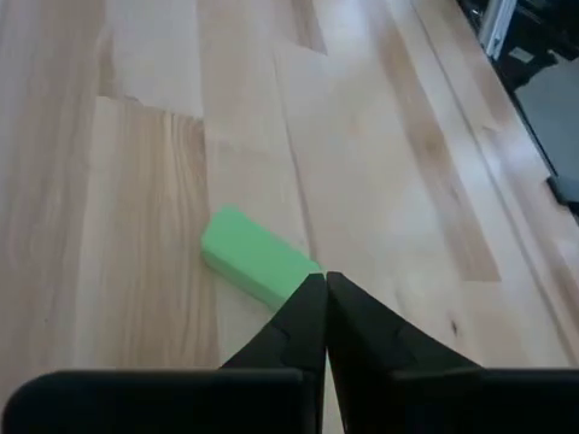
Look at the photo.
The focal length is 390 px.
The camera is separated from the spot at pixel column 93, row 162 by 14 cm.
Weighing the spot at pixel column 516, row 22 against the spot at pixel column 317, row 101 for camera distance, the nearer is the spot at pixel column 317, row 101.
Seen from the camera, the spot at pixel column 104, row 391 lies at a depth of 3 cm.
